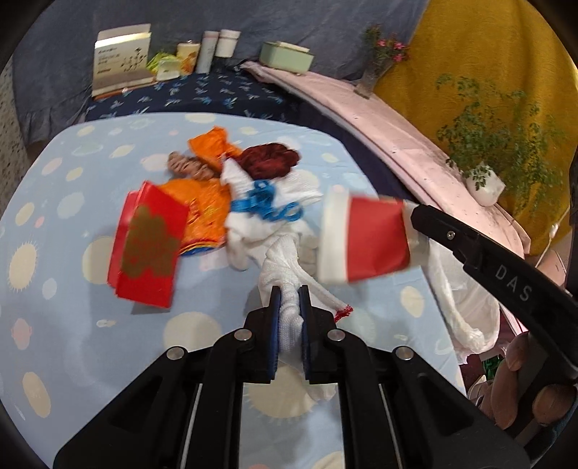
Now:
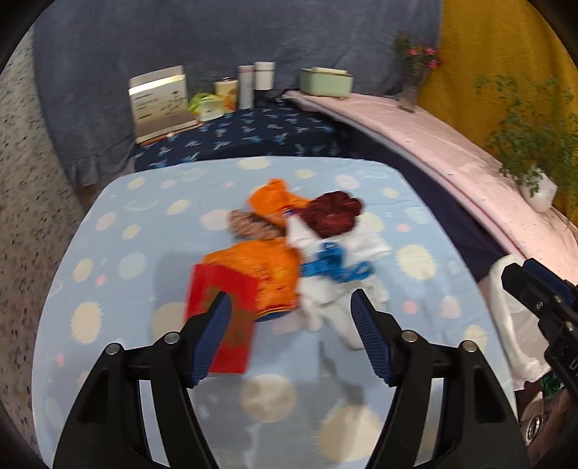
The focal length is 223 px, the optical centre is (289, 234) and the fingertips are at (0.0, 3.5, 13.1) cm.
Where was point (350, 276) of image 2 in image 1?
[279, 215]
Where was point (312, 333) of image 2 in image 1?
[238, 272]
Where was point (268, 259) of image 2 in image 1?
[200, 197]
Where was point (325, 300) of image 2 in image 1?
[253, 237]
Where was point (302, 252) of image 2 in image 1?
[233, 189]
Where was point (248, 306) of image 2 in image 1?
[175, 233]
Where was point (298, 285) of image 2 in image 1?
[227, 219]
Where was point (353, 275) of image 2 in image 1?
[282, 215]
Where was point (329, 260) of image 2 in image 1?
[258, 197]
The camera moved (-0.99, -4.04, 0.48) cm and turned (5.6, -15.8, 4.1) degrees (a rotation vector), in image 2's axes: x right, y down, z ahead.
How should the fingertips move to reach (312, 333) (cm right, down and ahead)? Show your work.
In image 1: (238, 272)
Lens distortion: too large to triangulate
Estimated depth ≈ 20.4 cm
Right of the camera ≈ 2.2 cm
Down from the camera ≈ 9.9 cm
From the fingertips = (right, down, depth) - fingertips = (2.2, 9.9, 20.4) - (0.0, 3.5, 13.1) = (2.2, 6.4, 7.3) cm
If I closed now, would that point be between the fingertips? no
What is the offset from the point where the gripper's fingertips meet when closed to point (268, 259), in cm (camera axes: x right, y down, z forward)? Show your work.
In image 1: (200, 197)
Lens distortion: too large to triangulate
Estimated depth ≈ 24.1 cm
Right of the camera ≈ -2.4 cm
Down from the camera ≈ 2.8 cm
From the fingertips = (right, down, depth) - fingertips = (-2.4, 2.8, 24.1) - (0.0, 3.5, 13.1) = (-2.4, -0.7, 11.0) cm
If I closed now, would that point be between the fingertips? no
